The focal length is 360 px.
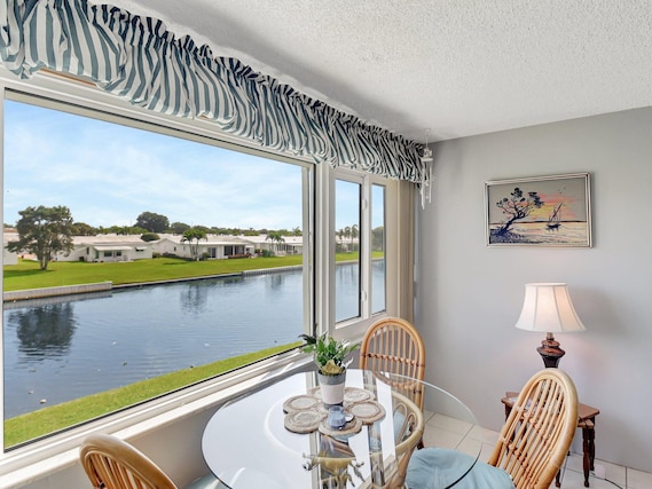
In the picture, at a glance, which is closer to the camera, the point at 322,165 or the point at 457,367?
the point at 322,165

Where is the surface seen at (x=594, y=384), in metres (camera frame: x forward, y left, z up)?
(2.53, -1.88, -0.98)

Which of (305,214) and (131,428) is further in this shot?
(305,214)

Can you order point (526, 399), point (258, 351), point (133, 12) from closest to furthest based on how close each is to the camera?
1. point (133, 12)
2. point (526, 399)
3. point (258, 351)

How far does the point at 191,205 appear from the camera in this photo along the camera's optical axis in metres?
1.89

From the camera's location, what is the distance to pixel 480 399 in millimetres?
2983

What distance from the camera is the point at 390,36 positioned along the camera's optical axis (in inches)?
61.2

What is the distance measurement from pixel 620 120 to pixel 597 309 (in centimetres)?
130

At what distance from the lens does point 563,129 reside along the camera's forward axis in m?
2.64

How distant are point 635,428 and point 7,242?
3585mm

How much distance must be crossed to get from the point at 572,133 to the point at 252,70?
2.29 meters

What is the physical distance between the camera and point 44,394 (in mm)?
1393

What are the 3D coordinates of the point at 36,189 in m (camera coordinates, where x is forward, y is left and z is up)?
(1.37, 1.08, 0.21)

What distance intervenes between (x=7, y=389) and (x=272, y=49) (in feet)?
5.62

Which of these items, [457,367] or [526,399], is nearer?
[526,399]

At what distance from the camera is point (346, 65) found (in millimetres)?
1825

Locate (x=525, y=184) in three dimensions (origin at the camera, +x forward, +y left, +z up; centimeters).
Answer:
(279, -154, 46)

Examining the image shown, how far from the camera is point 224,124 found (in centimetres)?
166

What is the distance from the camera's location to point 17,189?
132 cm

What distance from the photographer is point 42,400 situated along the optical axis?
1389mm

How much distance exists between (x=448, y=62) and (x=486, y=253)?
171 cm

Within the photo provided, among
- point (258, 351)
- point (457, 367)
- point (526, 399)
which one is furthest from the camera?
point (457, 367)

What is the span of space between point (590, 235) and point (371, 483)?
7.55 feet
